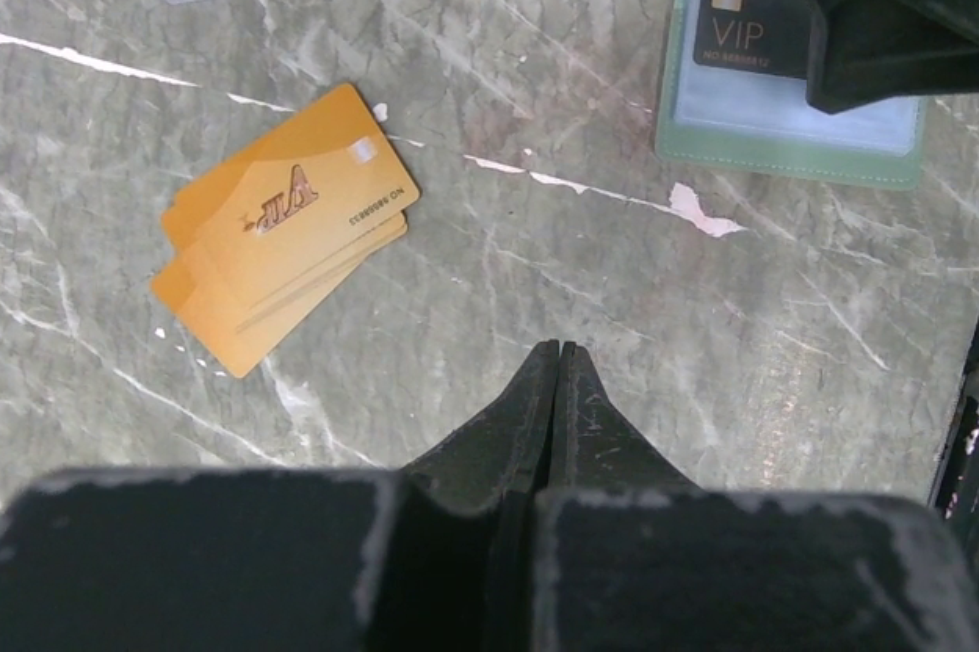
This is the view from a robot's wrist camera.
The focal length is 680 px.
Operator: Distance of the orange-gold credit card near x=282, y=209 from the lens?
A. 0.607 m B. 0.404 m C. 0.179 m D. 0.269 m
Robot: D. 0.269 m
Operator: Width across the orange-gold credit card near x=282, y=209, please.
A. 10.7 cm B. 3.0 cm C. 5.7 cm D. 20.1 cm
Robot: C. 5.7 cm
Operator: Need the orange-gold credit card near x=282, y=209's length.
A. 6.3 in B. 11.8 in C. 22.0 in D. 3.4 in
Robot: D. 3.4 in
